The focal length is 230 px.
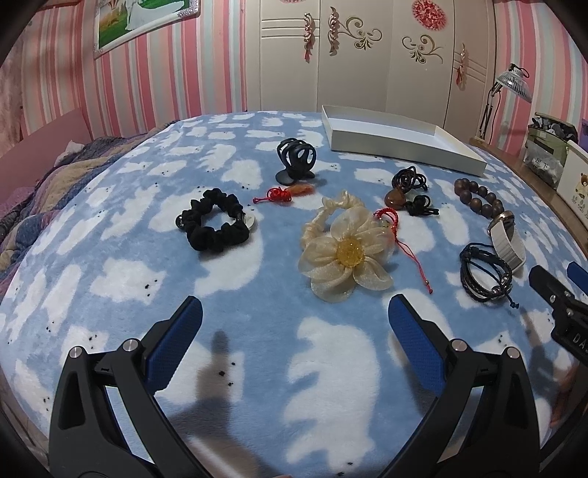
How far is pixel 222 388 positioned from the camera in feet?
0.32

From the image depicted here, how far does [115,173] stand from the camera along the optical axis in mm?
294

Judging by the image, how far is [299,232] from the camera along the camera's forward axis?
0.19 m

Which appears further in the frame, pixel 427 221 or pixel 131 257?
pixel 427 221

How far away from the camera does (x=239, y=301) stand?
14.1 cm

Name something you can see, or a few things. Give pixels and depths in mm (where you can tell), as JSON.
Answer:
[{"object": "red cord charm", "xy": [283, 193]}, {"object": "black scrunchie", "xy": [217, 224]}, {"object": "folded quilt", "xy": [44, 188]}, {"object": "cream flower scrunchie", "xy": [344, 250], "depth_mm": 150}]

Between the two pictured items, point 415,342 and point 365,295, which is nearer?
point 415,342

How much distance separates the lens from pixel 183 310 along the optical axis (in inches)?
3.68

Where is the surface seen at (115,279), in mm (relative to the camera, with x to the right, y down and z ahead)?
(-149, 38, 144)

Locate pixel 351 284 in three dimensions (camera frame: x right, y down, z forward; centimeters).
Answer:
(4.0, 3.4, 15.0)

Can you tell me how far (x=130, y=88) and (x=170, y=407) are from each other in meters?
2.58

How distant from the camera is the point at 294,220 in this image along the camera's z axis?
0.21 metres

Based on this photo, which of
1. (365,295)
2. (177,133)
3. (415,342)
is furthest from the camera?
(177,133)

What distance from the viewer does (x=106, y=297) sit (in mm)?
130

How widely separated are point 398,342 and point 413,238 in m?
0.11

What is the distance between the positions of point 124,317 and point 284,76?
4.251 feet

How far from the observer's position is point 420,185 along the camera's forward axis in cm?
25.8

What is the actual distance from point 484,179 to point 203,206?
0.49 meters
